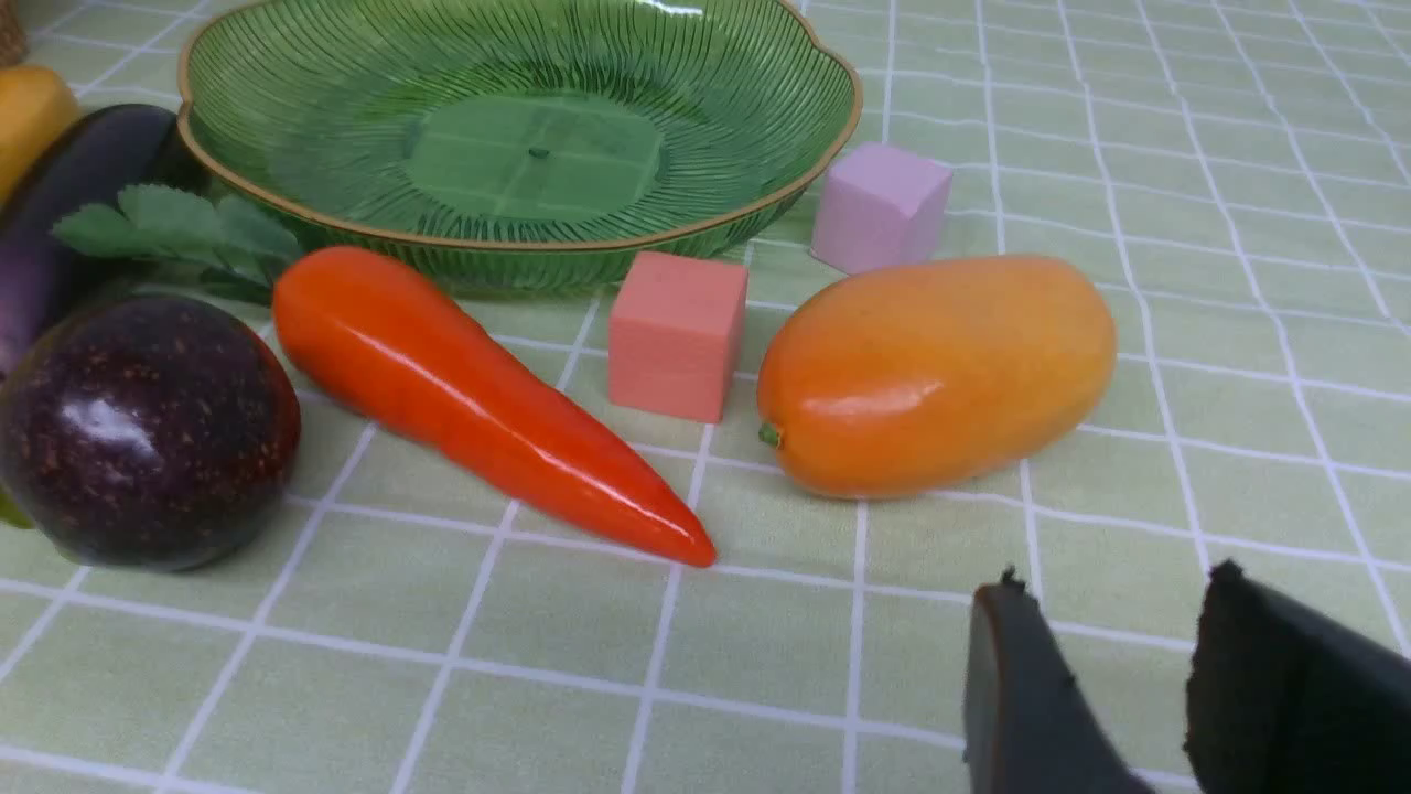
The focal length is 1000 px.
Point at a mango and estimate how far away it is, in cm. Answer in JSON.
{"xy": [937, 374], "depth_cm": 25.1}
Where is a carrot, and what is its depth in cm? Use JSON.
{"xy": [473, 398], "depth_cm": 26.2}
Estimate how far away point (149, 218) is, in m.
0.280
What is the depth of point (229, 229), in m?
0.284
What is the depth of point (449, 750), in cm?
21.8
